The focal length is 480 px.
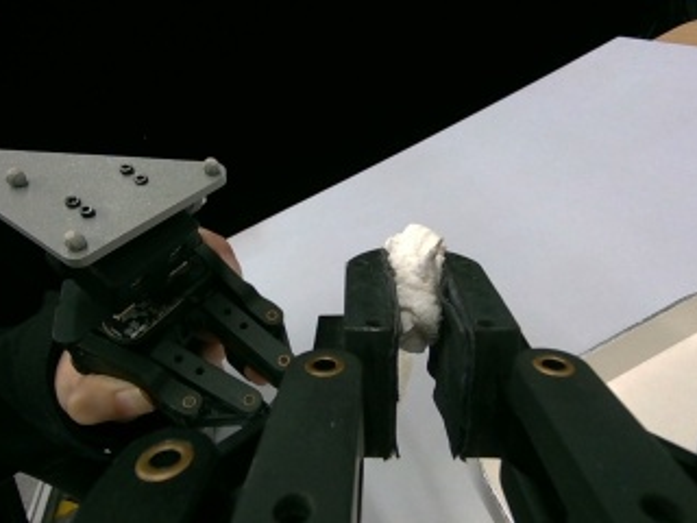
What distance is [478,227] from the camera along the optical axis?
1.154 feet

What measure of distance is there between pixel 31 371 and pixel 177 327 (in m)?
0.089

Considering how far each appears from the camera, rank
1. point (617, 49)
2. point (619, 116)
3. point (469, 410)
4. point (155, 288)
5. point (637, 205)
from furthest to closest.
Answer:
point (617, 49) > point (619, 116) > point (637, 205) > point (155, 288) > point (469, 410)

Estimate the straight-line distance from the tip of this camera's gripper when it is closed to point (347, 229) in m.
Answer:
0.315

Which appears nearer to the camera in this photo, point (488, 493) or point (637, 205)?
point (488, 493)

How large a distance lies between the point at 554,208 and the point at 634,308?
0.354ft

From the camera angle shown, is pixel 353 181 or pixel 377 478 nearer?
pixel 377 478

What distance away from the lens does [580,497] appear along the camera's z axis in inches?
1.98

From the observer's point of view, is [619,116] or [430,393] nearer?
[430,393]

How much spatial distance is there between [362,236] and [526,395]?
34.3 centimetres

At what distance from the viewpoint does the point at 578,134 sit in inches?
15.37

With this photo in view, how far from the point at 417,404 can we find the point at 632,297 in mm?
130

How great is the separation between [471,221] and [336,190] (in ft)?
0.583

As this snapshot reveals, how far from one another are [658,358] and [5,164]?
27.7 centimetres

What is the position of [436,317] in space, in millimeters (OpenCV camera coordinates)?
(18, 11, 95)

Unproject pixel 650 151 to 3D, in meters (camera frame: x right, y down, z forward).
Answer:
(0.220, -0.080, 0.334)

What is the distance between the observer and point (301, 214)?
1.587 ft

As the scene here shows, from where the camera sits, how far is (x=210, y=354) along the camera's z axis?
21.4 centimetres

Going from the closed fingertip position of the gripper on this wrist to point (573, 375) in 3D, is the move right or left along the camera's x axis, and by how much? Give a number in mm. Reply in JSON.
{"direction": "right", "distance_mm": 19}

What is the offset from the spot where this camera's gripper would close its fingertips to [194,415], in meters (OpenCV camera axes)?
(-0.072, 0.053, 0.072)

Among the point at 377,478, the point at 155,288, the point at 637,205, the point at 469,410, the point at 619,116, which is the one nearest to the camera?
the point at 469,410

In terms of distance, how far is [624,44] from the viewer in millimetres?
485

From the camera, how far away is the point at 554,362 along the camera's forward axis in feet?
0.232

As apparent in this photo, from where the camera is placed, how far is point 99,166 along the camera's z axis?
16.5 centimetres

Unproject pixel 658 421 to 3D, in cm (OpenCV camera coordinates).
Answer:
(13.2, 6.8, 19.4)

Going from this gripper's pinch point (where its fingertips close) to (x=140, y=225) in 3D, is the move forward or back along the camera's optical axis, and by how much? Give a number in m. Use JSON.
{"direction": "forward", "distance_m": 0.046}

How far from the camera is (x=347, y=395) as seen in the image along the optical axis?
0.213 feet
